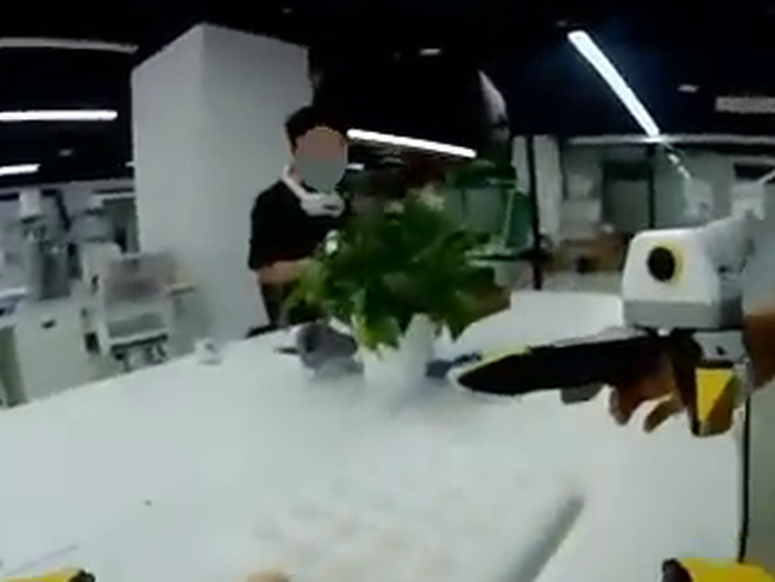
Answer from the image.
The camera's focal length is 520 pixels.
More than 12 centimetres wide: is that true of the potted plant at [394, 275]?
1) Yes 2) No
-> 1)
I want to know how far the potted plant at [394, 275] is from the camera.
1) 82.6 centimetres 2) 119.6 centimetres 3) 57.1 centimetres
-> 1)
